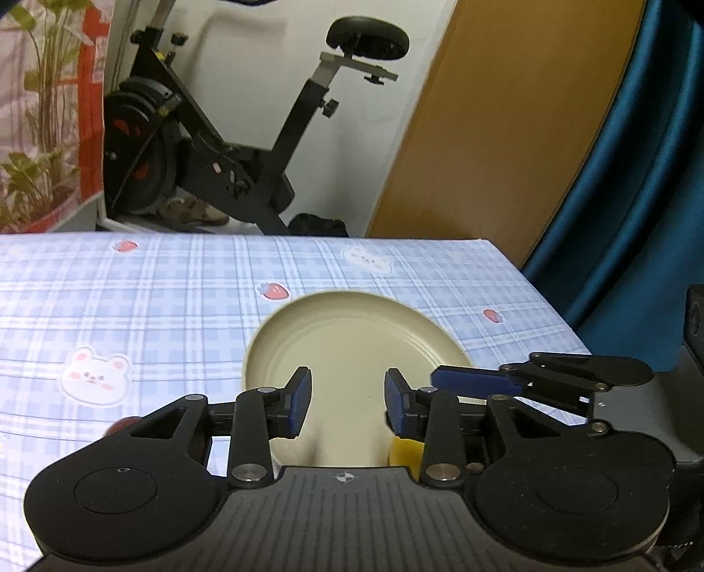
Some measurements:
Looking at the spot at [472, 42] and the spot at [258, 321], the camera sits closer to the spot at [258, 321].
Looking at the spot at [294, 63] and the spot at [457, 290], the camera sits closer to the spot at [457, 290].
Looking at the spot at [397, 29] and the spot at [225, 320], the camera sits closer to the spot at [225, 320].
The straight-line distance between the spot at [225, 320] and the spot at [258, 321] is 29 mm.
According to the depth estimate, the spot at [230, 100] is 993 mm from the camera.
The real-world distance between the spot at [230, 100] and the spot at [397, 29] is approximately 711 mm.
